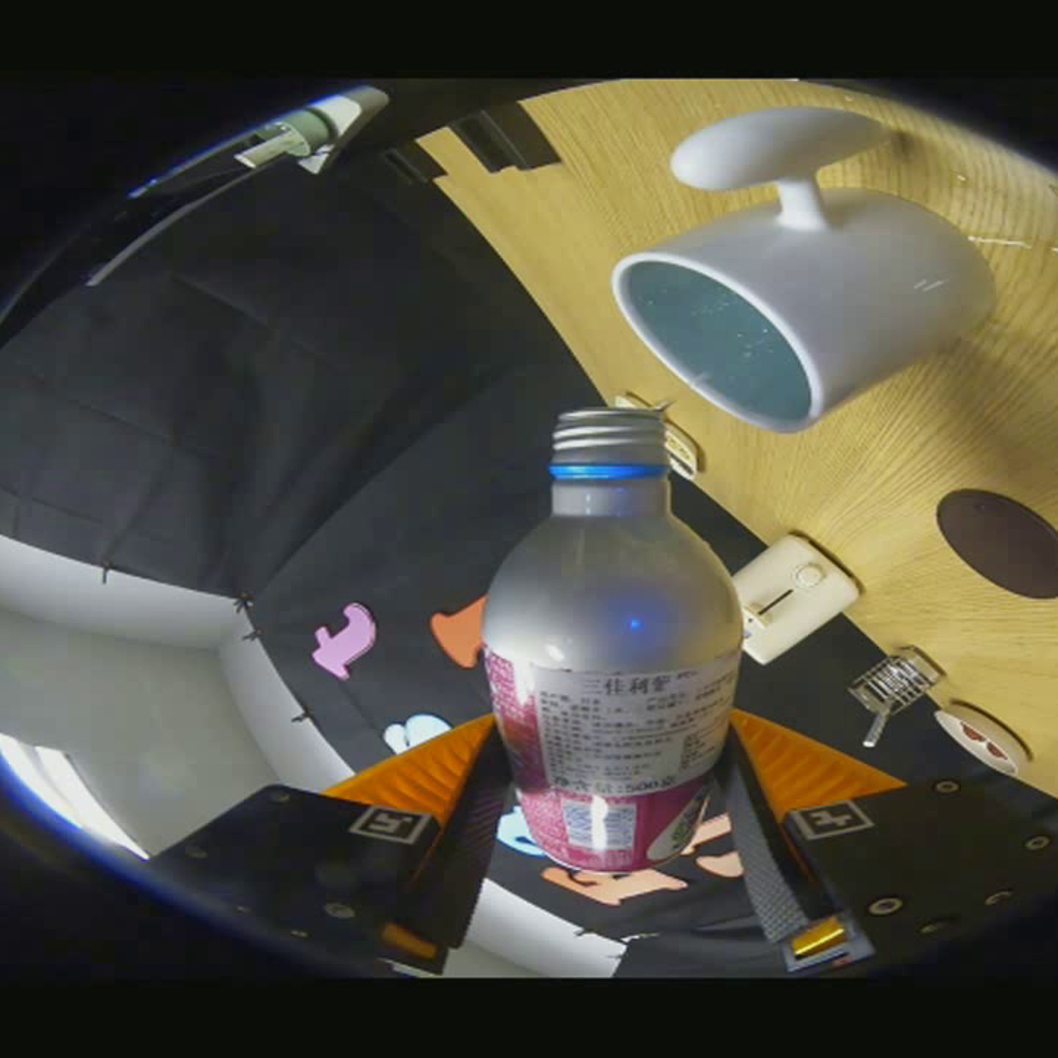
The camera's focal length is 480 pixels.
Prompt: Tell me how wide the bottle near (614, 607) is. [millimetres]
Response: 57 millimetres

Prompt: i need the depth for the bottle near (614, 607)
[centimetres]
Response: 9.3 centimetres

